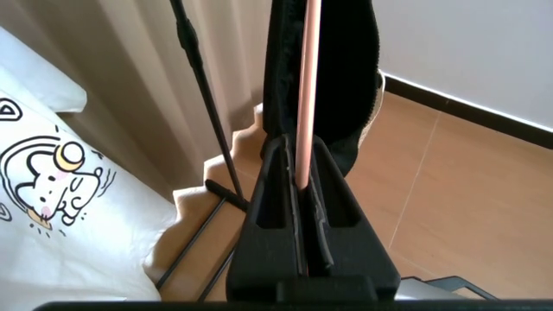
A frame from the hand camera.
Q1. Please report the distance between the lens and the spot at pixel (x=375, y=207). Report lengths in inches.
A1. 46.4 inches.

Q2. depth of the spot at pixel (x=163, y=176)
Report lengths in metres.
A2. 1.116 metres.

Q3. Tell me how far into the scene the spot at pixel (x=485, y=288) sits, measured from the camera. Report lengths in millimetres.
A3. 979 millimetres.

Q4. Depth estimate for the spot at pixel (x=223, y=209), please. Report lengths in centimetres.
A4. 121.3 centimetres.

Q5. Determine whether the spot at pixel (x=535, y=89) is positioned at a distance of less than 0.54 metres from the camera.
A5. No.

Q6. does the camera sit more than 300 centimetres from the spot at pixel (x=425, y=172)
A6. No.

